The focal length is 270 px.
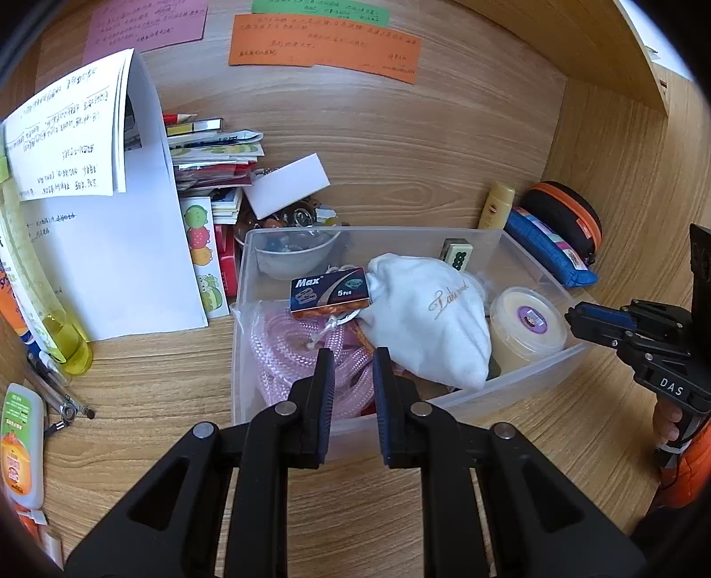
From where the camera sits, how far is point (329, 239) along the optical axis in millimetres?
215

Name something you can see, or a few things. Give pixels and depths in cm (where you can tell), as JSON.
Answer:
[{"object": "clear plastic bin", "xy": [249, 285]}, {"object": "white pouch", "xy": [427, 311], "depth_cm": 13.4}, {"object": "small box", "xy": [331, 291], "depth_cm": 15.8}]

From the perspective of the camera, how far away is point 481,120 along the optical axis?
0.30 meters

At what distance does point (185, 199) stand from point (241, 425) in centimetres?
15.2

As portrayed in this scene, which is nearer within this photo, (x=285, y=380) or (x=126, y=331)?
(x=285, y=380)

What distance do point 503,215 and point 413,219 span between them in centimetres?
14.1

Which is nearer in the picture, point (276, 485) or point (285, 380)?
point (276, 485)

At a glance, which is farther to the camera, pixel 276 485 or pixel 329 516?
pixel 329 516

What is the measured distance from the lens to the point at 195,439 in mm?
59

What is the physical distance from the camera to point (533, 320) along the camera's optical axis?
0.557 ft

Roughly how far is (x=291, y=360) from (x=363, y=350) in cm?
4.6

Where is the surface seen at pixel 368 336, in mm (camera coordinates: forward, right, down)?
(154, 7, 27)

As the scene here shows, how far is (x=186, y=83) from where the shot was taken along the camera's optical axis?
0.16 m

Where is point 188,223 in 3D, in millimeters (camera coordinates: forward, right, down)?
(162, -116, -46)

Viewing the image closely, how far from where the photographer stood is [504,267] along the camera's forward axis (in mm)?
261

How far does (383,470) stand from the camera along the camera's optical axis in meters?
0.14

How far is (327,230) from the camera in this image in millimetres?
209

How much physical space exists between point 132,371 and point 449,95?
435 millimetres
